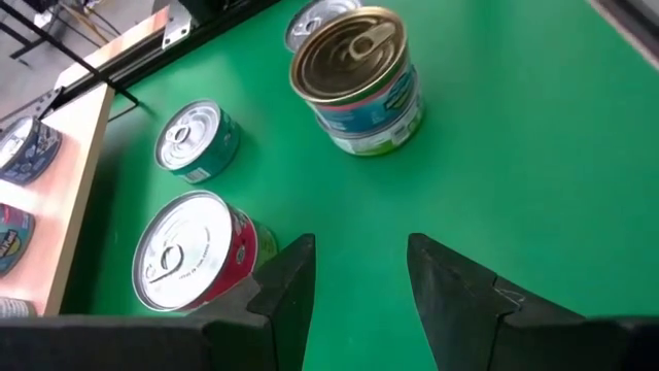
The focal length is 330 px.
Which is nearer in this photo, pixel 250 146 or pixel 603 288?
pixel 603 288

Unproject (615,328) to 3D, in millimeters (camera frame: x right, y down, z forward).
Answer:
(32, 16, 37)

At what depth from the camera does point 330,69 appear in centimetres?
22.9

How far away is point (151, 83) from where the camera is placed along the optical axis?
484 millimetres

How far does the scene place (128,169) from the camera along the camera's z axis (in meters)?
0.415

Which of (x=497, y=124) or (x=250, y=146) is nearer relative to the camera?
(x=497, y=124)

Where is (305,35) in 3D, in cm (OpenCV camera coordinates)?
(-2.7, -15.1, 32.8)

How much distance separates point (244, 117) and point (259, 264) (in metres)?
0.185

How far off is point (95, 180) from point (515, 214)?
0.484 m

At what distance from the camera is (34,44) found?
3481 millimetres

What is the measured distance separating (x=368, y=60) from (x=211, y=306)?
0.195 metres

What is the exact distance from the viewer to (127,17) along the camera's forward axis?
282.0 centimetres

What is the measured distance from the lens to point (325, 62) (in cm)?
23.3

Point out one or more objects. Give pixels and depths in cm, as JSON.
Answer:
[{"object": "red-sided can", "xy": [194, 253], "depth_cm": 22.7}, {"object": "teal can", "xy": [194, 139], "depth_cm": 33.3}]

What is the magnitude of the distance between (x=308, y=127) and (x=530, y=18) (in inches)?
8.14

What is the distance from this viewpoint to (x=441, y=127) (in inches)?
10.20

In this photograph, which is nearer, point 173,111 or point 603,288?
point 603,288

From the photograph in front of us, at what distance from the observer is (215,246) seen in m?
0.220
